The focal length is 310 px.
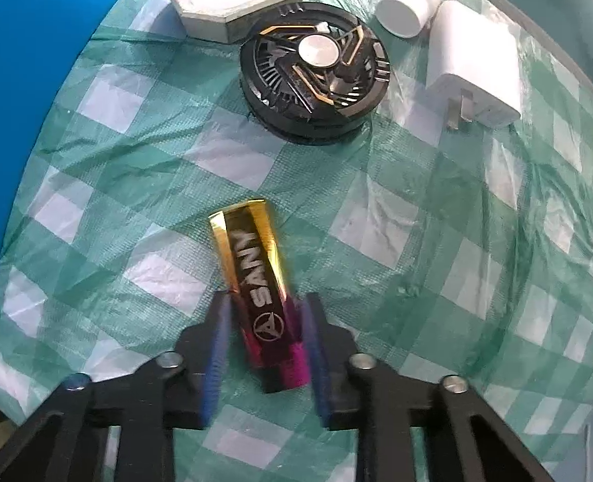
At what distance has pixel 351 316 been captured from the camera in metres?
0.131

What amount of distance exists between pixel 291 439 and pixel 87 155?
0.546 ft

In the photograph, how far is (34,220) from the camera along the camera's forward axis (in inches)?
4.52

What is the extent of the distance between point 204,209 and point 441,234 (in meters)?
0.106

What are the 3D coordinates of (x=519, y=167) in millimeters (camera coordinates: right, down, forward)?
(125, -38, 137)

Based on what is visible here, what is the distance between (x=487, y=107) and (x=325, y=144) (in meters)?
0.084

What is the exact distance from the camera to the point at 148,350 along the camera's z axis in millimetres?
122

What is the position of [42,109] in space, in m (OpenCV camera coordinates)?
(-0.127, -0.066, 0.108)

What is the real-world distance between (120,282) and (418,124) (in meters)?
0.153

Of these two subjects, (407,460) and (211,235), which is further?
(211,235)

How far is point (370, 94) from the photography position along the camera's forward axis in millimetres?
106

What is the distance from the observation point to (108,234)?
120 millimetres

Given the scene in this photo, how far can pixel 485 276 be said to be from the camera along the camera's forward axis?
0.449 ft

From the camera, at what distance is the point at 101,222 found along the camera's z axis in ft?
0.391

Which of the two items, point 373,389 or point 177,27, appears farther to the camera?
point 177,27

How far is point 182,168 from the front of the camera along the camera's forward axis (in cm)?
12.2

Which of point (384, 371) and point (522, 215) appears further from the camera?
point (522, 215)
